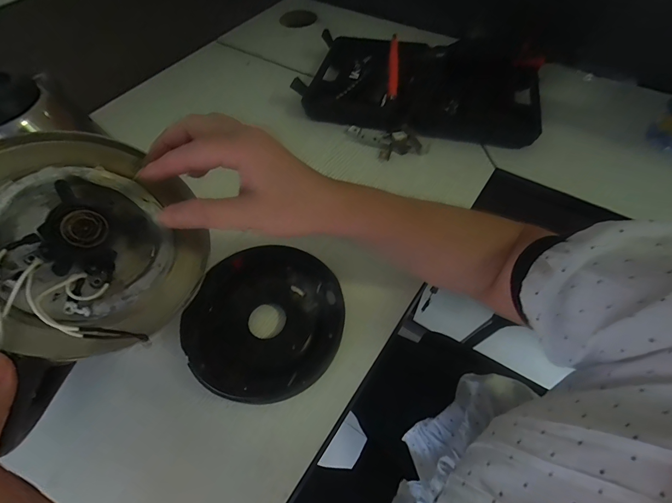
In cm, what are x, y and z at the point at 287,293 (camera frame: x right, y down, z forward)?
(-5.2, 4.5, 35.9)

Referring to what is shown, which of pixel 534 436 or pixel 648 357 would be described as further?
pixel 534 436

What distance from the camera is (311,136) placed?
0.517 meters

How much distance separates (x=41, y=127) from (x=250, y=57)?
387 millimetres

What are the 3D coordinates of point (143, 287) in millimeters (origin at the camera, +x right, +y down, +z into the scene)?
(-132, 25, 231)

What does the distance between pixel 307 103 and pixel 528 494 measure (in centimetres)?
50.2

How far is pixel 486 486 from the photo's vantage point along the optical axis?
0.772 feet

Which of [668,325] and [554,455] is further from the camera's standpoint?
[554,455]

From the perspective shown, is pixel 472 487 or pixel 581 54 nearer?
pixel 472 487

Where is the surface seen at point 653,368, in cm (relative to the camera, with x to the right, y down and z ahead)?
(18.8, 6.9, 20.1)

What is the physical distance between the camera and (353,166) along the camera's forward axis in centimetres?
49.7

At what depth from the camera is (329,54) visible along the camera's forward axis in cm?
59.7

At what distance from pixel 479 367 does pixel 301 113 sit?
0.517 meters

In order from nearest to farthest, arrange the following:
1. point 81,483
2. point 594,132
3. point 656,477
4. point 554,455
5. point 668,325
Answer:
point 656,477, point 668,325, point 554,455, point 81,483, point 594,132

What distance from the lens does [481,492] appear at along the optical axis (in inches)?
9.25

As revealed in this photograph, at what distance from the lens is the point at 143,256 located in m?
0.244

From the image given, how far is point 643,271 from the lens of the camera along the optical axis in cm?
22.3

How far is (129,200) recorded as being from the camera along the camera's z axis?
24.9 cm

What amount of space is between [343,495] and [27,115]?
59.2 centimetres

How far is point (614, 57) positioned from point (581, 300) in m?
0.512

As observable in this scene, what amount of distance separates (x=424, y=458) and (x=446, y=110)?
1.624 ft

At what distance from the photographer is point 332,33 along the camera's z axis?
741mm

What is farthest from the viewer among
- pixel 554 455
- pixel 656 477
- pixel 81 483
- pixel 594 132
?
pixel 594 132
